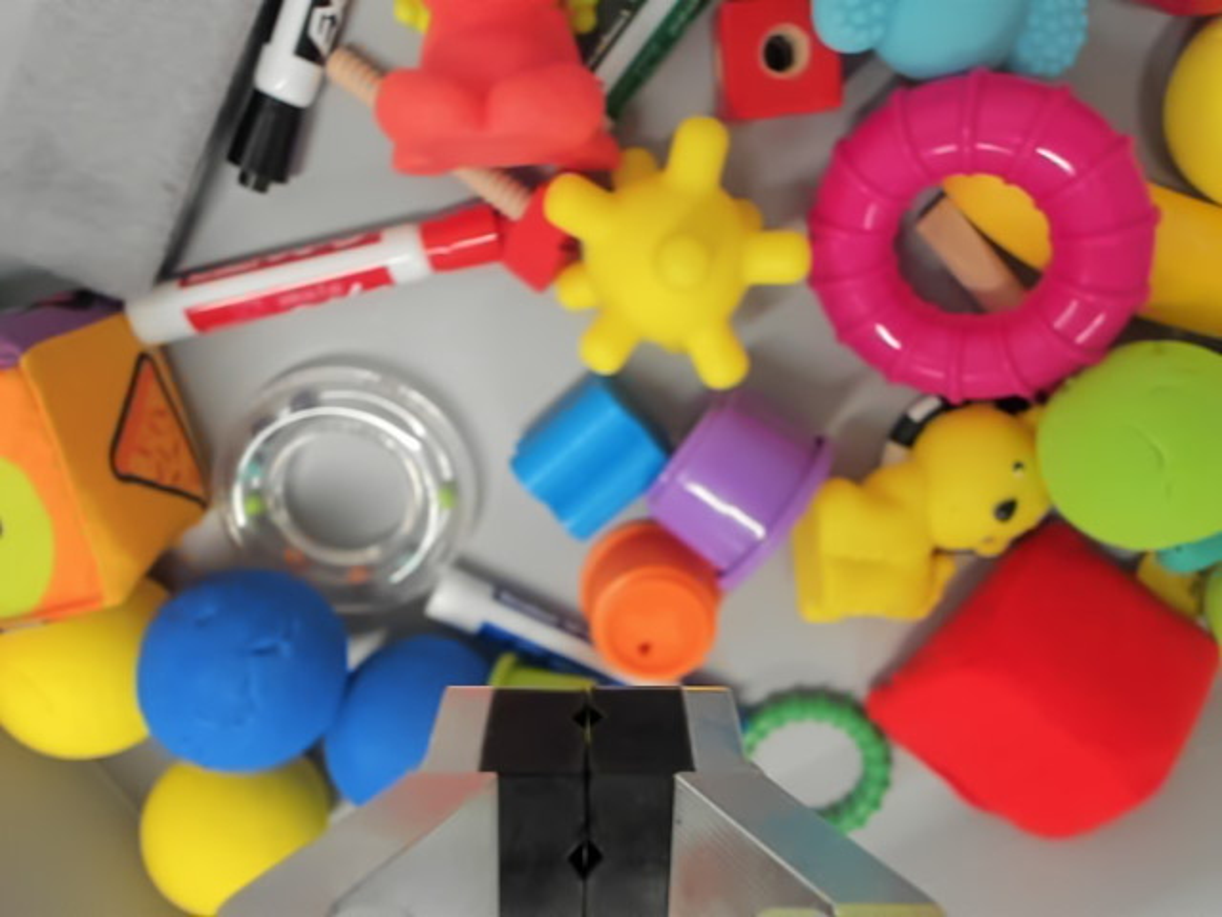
(1) How long would the red marker be if I held it up to a ruler, in cm? Leave out the unit.
Solution: 11.8
(2) How much jaw opening does the red marker require, in cm? Leave out the unit.
Solution: 1.7
(3) Now find how far the red marker near x=312, y=276 is from the yellow spiky toy near x=676, y=249. Measure in cm. Leave out the unit.
Solution: 11.4
(4) Estimate the camera's range to the yellow spiky toy near x=676, y=249. Measure in cm. Leave out the unit.
Solution: 25.6
